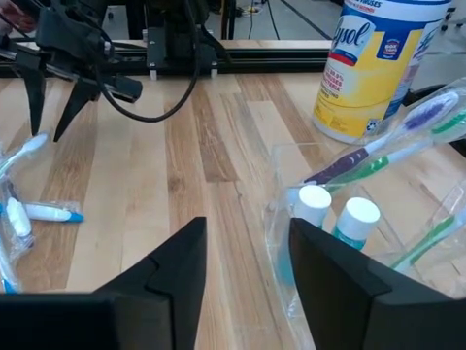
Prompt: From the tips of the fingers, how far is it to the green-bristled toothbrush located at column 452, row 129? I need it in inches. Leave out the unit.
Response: 6.3

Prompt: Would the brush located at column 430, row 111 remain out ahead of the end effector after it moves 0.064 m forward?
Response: Yes.

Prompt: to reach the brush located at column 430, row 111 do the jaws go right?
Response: Yes.

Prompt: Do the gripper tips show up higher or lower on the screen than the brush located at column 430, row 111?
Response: Lower.

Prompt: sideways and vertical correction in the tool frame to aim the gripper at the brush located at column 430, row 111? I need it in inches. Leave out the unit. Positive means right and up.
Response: [4.6, 1.0]

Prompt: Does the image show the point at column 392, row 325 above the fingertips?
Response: No.

